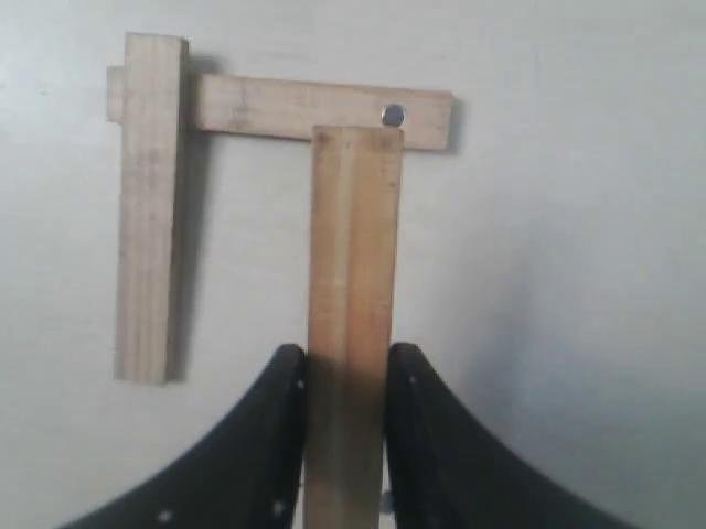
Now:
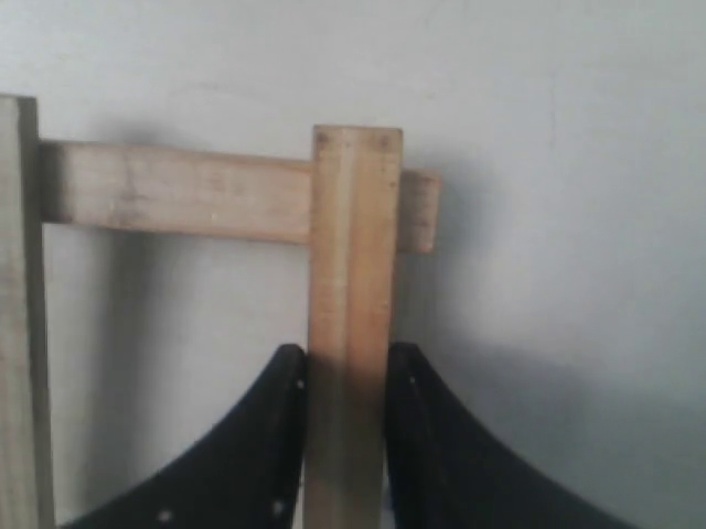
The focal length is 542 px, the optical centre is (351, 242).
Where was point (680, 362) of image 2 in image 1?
[666, 261]
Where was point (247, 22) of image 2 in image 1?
out of view
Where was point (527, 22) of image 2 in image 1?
out of view
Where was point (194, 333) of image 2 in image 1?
[264, 251]
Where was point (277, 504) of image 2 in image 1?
on the gripper
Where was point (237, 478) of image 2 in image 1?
on the gripper
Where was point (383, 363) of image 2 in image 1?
on the gripper
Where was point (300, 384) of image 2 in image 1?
on the gripper
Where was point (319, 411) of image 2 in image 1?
on the gripper
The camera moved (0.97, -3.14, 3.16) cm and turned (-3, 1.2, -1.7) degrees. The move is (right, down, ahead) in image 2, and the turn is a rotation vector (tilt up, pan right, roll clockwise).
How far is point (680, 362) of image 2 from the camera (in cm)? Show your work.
In image 1: (666, 261)
Lens distortion: small
Corrected for the turn = (666, 261) rotated by (3, -1.2, 1.7) degrees = (650, 242)
Parallax in y = 242 - 362 = -120 px
Pixels from centre = 242 - 242 = 0 px
Depth = (focal length * move down - pixels from centre * move ahead) / parallax = (542 * (-3.14) - 0 * 3.16) / (-120) = (-1701.88 - 0) / (-120) = -1701.88 / (-120) = 14.2 cm
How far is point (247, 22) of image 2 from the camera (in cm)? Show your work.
In image 1: out of view, so can't triangulate
Depth by eye ~ 13.5 cm
